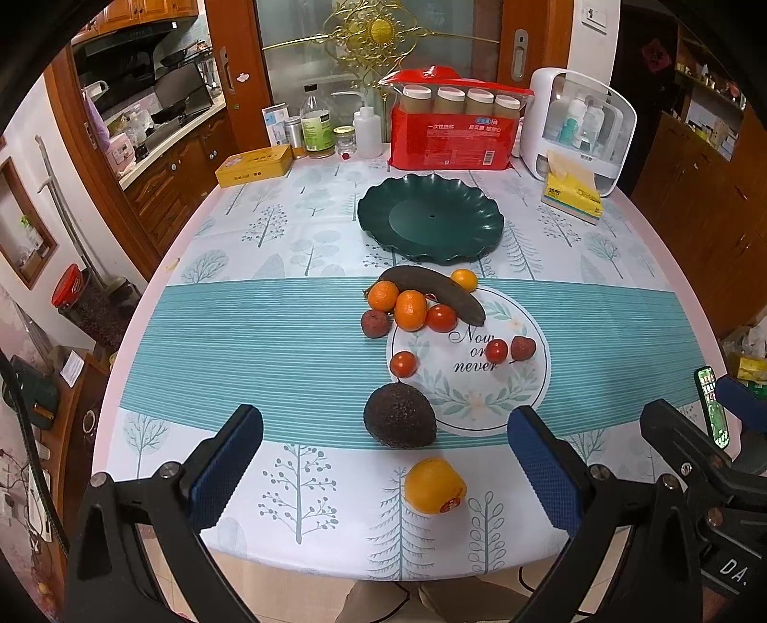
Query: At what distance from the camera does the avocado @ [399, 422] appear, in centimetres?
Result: 24.4 centimetres
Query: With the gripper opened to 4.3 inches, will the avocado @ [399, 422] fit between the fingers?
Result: yes
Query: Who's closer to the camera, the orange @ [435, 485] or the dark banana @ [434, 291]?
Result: the orange
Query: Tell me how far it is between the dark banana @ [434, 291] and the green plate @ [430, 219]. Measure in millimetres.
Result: 176 millimetres
